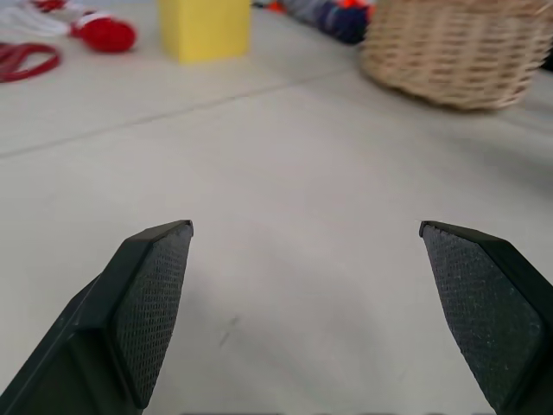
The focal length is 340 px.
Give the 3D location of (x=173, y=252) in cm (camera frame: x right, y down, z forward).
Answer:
(-2.7, 1.1, 8.7)

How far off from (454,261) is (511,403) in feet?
0.106

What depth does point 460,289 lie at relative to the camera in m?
0.083

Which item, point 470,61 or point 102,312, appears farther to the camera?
point 470,61

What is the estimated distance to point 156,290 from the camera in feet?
0.247

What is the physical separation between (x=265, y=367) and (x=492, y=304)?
3.41 inches

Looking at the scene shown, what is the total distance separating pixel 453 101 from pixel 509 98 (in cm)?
6.1

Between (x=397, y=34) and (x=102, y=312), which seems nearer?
(x=102, y=312)

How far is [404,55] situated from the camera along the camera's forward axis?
358 mm

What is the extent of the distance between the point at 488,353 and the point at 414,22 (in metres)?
0.358

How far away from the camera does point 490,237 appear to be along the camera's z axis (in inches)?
3.13

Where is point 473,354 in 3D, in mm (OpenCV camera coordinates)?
(45, 34, 78)

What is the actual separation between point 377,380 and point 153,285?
97mm

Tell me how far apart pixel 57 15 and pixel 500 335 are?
22.21 inches

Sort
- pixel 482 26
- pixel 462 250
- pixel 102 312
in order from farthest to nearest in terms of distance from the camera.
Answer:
pixel 482 26 → pixel 462 250 → pixel 102 312

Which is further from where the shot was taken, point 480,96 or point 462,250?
point 480,96

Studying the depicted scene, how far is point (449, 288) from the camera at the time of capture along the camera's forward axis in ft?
0.292

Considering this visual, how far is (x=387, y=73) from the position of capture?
379 mm

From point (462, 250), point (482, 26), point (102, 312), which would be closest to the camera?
point (102, 312)

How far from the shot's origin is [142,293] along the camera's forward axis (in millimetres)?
68

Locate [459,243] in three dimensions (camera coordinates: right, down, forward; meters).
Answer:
(0.045, 0.008, 0.083)

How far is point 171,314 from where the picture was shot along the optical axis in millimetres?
84

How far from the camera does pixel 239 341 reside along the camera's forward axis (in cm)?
13.4
